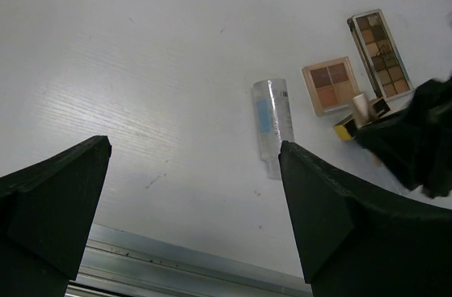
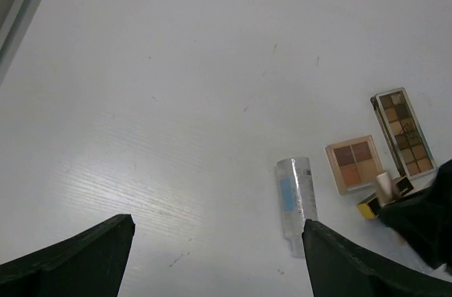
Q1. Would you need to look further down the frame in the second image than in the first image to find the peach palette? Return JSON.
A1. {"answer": "yes"}

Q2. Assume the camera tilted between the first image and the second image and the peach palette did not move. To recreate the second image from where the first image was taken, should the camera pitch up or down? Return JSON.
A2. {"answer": "up"}

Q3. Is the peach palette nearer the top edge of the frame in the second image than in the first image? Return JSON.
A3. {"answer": "no"}

